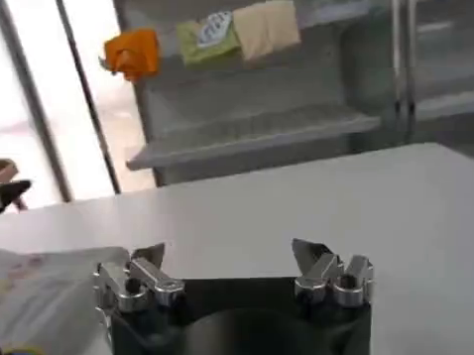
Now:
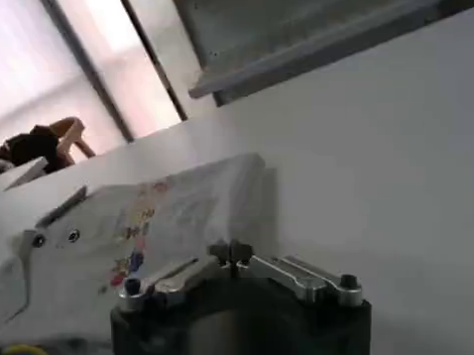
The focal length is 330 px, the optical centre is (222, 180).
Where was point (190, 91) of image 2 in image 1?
[128, 163]
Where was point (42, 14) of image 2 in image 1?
[5, 59]
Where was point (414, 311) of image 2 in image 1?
out of view
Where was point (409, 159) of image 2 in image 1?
[236, 274]
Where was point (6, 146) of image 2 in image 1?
out of view
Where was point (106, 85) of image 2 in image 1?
[53, 136]
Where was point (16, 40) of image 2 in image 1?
out of view
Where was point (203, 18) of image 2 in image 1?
[156, 100]
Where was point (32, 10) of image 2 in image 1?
out of view
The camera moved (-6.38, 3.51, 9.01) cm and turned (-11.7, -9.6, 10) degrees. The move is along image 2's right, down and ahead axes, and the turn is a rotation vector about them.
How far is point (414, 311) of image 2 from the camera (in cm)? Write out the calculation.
Same point in image 1: out of view, so can't triangulate
Depth by eye ≈ 16.1 cm
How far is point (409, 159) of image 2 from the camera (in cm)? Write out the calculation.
Same point in image 1: (236, 274)
Lens distortion: small
Corrected for the turn = (236, 274) rotated by (11.7, 9.6, -10) degrees = (301, 197)
Shift in x = 301 − 409 = -108 px
Pixels from centre = 301 − 222 = 79 px
Depth = (focal length × move right − pixels from centre × move ahead) ÷ shift = (330 × (-6.38) − 79 × 9.01) ÷ (-108) = (-2105.4 − 711.79) ÷ (-108) = -2817.19 ÷ (-108) = 26.1 cm
